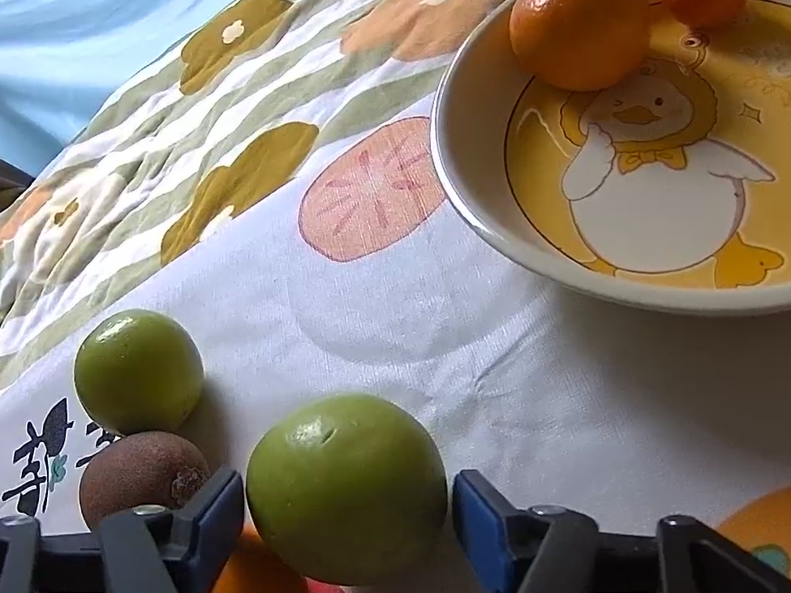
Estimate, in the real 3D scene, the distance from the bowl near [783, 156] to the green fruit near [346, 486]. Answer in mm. roughly 174 mm
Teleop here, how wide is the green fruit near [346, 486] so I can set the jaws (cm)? roughly 4.5 cm
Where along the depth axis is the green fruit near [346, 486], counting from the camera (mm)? roughly 125 mm
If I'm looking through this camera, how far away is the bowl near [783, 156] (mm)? roughly 154 mm
